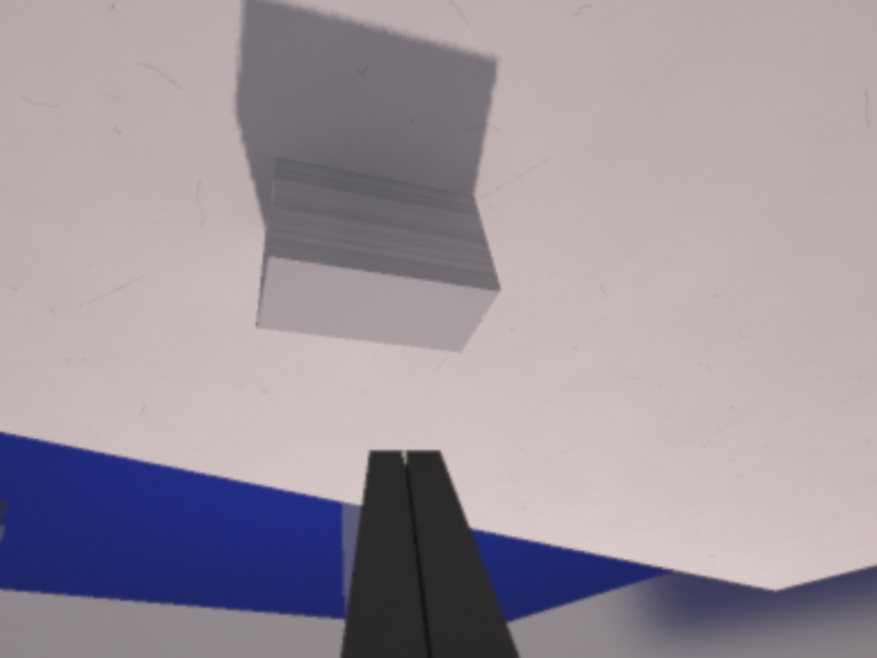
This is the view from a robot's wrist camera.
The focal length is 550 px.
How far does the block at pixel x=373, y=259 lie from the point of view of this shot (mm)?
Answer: 195
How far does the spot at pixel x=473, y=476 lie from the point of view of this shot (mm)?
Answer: 466
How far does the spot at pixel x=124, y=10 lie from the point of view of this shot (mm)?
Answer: 175
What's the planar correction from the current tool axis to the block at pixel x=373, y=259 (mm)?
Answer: left 3, up 10
